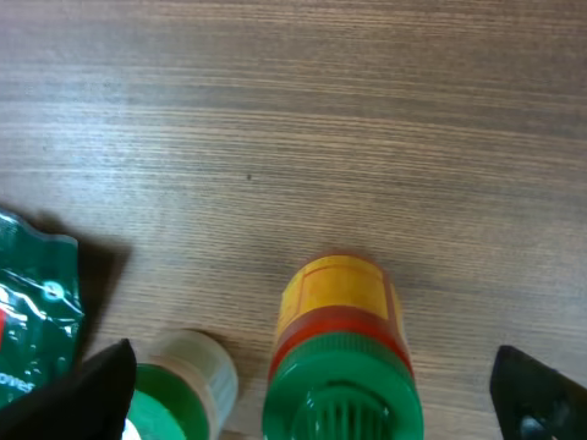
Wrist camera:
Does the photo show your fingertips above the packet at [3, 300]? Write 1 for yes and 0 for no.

0.

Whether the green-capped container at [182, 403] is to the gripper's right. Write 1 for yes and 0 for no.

0

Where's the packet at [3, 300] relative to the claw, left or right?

The packet at [3, 300]? left.

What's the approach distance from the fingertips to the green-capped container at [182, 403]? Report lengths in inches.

Looks like 2.2 in.

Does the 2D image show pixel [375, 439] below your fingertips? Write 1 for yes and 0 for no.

1.

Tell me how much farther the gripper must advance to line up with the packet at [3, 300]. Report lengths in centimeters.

Close to 12.9 cm.

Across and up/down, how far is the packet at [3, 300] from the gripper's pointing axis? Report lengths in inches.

You'd move 7.7 in to the left and 3.0 in down.

